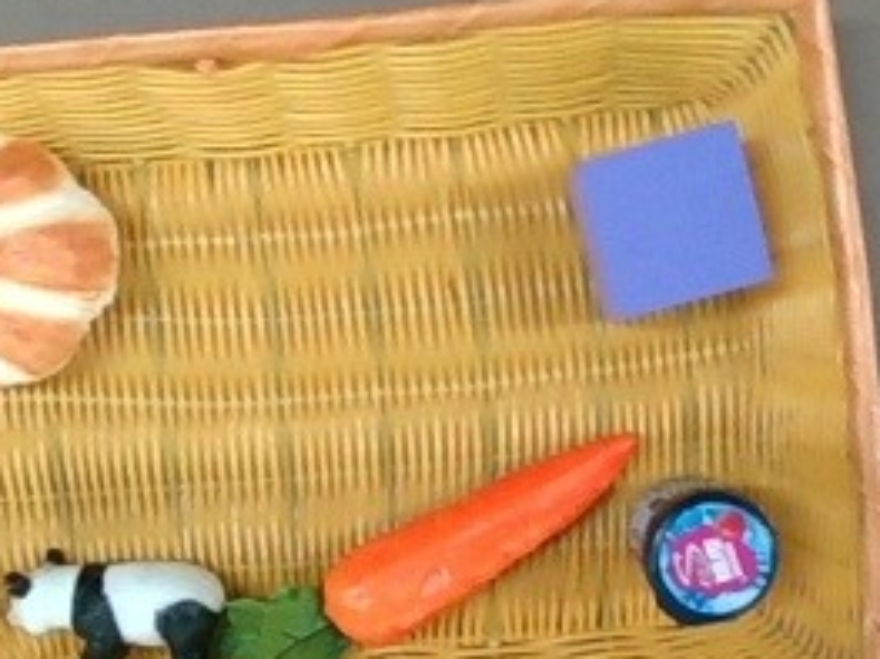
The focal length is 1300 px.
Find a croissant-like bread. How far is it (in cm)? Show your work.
Pixel: (38, 235)
Edge pixels: (8, 137), (23, 384)
Size in the image = √((23 − 8)² + (384 − 137)²) = 247 px
Real size ≈ 9.6 cm
Depth = focal length × real size / size in the image = 1300 × 9.6 / 247 = 50.5 cm
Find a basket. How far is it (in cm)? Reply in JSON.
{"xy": [349, 332], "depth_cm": 54.5}
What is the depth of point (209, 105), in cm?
50.7
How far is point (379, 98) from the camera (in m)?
0.51
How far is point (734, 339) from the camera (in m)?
0.53
